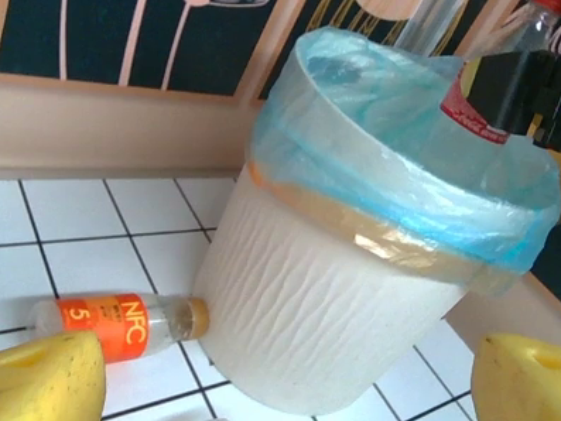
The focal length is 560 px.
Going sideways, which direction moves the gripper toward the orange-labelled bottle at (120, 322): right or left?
Left
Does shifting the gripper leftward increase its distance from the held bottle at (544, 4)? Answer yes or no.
Yes
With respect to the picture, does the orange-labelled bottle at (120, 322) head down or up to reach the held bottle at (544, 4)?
Up
